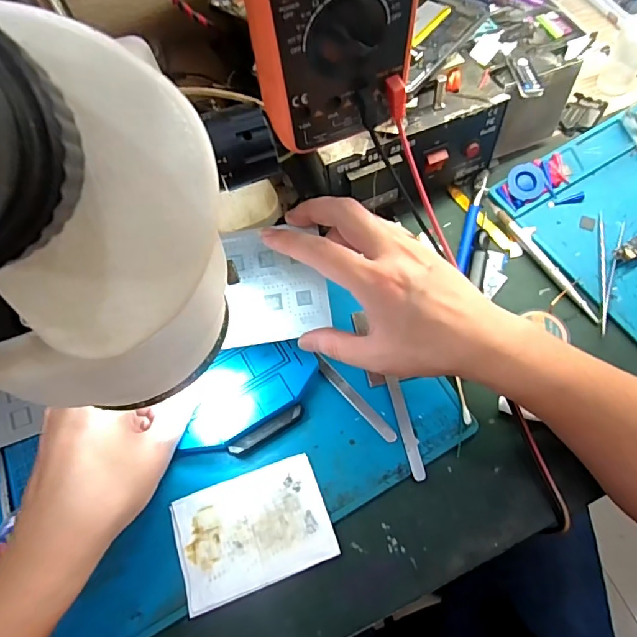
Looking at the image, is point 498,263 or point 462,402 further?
point 498,263

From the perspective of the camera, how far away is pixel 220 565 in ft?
1.04

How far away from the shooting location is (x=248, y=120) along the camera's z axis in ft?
0.64

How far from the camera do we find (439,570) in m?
0.30

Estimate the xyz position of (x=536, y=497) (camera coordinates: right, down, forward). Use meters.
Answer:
(0.156, 0.127, 0.317)

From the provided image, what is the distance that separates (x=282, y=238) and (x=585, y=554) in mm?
518

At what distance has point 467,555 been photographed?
1.002 ft

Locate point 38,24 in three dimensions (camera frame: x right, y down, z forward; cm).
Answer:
(-4.9, -5.2, 9.0)

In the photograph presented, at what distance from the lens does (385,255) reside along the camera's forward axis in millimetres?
284

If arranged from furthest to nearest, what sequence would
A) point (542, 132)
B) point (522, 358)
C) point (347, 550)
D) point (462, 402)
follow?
1. point (542, 132)
2. point (462, 402)
3. point (347, 550)
4. point (522, 358)

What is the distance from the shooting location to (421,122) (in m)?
0.37

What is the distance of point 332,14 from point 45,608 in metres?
0.32

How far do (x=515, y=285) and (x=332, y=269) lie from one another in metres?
0.20

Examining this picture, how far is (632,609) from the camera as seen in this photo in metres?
0.88

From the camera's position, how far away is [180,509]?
33.5 cm

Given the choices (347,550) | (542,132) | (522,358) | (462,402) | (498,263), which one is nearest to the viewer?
(522,358)

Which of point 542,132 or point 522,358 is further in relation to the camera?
point 542,132

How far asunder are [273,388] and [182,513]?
0.348ft

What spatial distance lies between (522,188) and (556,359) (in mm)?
214

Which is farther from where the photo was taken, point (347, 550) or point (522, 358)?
point (347, 550)

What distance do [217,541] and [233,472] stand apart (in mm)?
46

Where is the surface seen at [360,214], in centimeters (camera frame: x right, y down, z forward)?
(2.8, -6.5, 29.5)

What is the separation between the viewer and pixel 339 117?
0.29 metres
